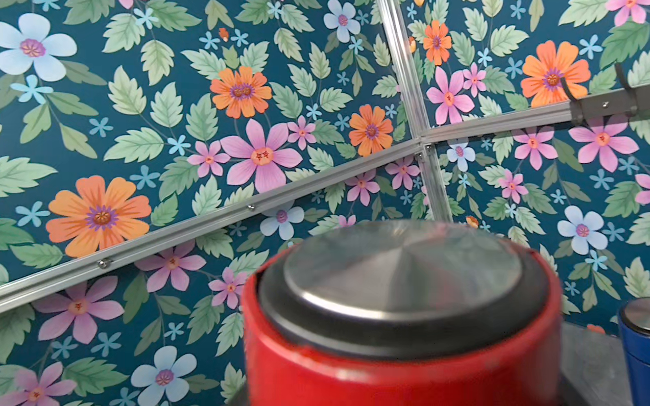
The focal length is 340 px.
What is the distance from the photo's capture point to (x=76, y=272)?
0.550m

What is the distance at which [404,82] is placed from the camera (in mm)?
773

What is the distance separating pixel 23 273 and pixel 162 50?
0.343 meters

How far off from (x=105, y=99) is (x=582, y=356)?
2.802 feet

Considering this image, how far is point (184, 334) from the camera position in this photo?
2.120 ft

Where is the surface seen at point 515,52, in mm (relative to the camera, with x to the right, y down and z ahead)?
(336, -247, 537)

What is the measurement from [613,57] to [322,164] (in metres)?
0.532

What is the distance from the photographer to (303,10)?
2.265ft

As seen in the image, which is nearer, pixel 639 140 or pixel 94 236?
pixel 639 140

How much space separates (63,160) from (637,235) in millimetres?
869

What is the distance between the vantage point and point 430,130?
0.770 metres

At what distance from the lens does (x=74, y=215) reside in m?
0.569

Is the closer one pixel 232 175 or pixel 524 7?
pixel 524 7

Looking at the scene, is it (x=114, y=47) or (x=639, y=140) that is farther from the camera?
(x=114, y=47)

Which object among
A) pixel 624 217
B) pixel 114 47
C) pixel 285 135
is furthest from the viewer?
pixel 285 135

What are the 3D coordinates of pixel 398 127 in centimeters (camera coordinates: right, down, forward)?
(18.0, -17.0, 79.7)

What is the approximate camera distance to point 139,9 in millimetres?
583

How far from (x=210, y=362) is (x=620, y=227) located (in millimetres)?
732

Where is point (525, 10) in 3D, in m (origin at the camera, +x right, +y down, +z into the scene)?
(0.331, -0.299, 0.498)

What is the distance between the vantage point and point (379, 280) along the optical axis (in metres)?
0.061

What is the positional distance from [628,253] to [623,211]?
71 mm

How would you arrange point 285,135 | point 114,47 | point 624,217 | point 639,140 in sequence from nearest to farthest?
point 639,140 < point 624,217 < point 114,47 < point 285,135

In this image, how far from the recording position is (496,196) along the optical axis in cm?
69.8
